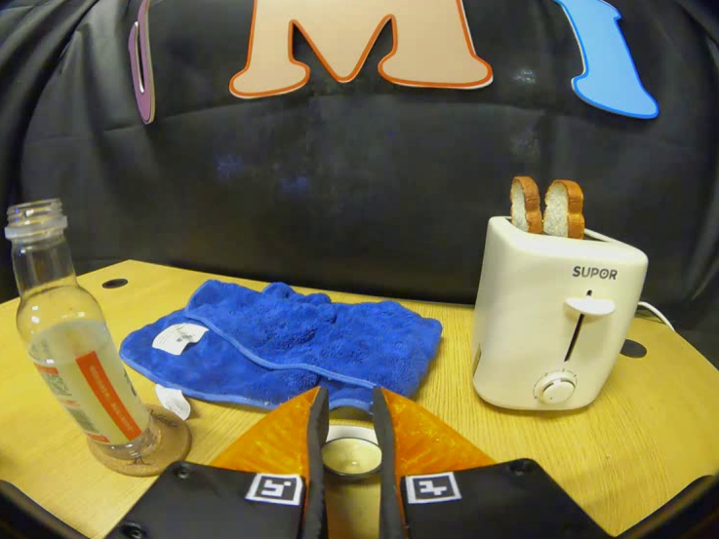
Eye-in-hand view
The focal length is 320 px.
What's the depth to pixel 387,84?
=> Pixel 387,84 appears at a camera distance of 14.1 in.
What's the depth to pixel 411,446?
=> Pixel 411,446 appears at a camera distance of 3.5 in.
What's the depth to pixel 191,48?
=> Pixel 191,48 appears at a camera distance of 14.3 in.
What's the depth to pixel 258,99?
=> Pixel 258,99 appears at a camera distance of 15.4 in.
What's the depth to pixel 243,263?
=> Pixel 243,263 appears at a camera distance of 21.4 in.
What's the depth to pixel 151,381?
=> Pixel 151,381 appears at a camera distance of 10.2 in.
